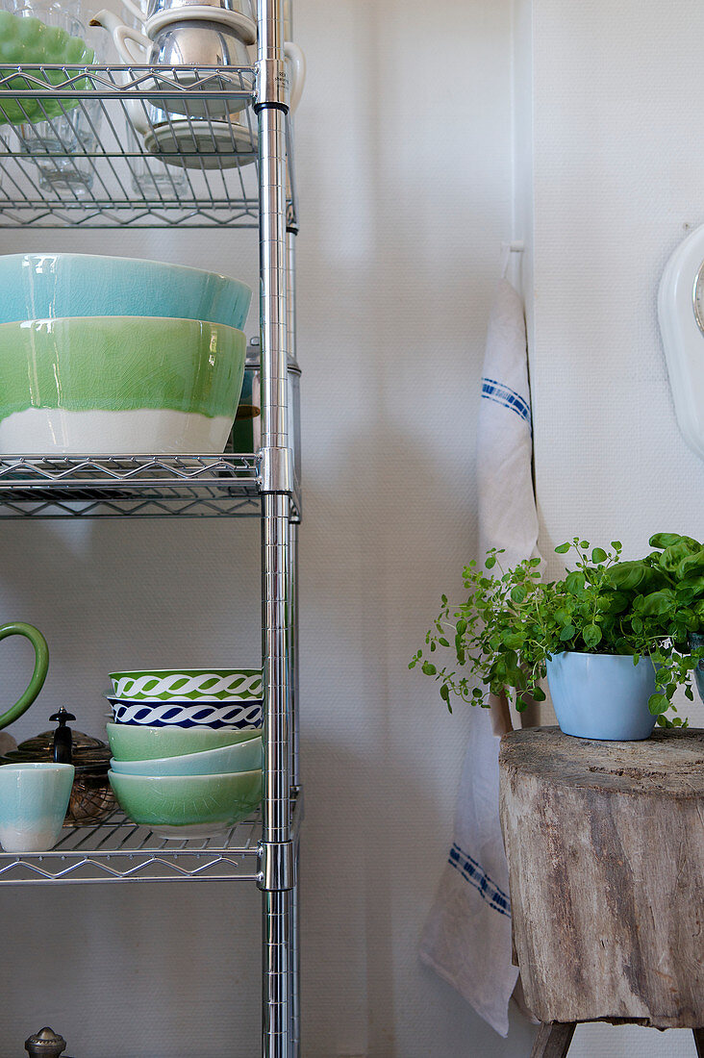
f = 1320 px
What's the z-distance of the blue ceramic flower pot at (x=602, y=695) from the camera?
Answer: about 1.186 m
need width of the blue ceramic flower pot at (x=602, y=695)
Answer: about 0.104 m
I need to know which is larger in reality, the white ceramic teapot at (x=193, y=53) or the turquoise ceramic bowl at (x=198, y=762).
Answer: the white ceramic teapot
